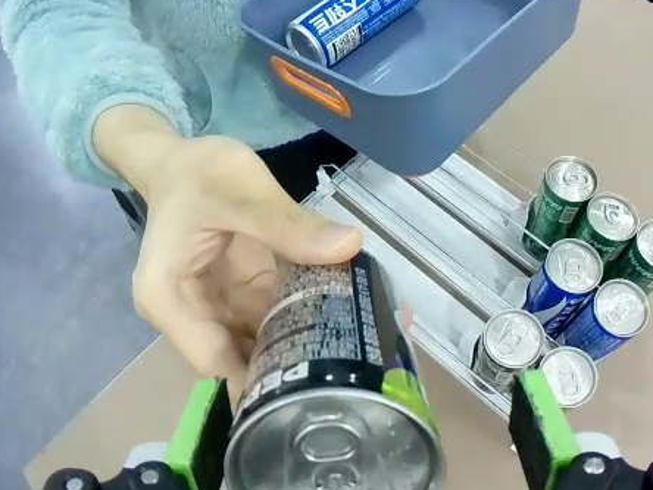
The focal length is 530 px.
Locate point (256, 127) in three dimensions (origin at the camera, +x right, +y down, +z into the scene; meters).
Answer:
(-0.081, -0.133, 0.590)

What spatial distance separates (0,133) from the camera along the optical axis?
2022mm

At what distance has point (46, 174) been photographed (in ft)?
6.115

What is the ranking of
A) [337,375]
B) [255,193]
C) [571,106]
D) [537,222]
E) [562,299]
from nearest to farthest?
1. [337,375]
2. [255,193]
3. [562,299]
4. [537,222]
5. [571,106]

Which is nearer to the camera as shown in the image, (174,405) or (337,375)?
(337,375)

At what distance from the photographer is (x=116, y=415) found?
0.550 metres

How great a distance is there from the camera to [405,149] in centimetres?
37.2

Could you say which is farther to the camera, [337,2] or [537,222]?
[537,222]

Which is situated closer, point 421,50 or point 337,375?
point 337,375

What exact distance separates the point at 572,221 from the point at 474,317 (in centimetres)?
14.8

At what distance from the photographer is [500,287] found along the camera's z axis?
0.558 m

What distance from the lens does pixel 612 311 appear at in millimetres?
393

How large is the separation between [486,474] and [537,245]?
0.815 ft

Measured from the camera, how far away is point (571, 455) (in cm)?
9.9

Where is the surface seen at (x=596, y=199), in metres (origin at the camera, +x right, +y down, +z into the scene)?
(0.247, -0.040, 0.442)

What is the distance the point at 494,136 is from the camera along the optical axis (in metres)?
0.653

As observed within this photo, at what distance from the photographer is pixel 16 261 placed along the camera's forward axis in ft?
5.560

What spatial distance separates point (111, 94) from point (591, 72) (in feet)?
2.207

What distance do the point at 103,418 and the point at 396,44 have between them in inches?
19.88

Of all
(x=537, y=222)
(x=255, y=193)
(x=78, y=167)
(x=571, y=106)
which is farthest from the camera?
(x=571, y=106)

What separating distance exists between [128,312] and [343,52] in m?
1.341

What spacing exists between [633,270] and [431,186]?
266 mm

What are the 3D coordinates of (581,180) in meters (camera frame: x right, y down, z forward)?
(0.238, -0.059, 0.453)
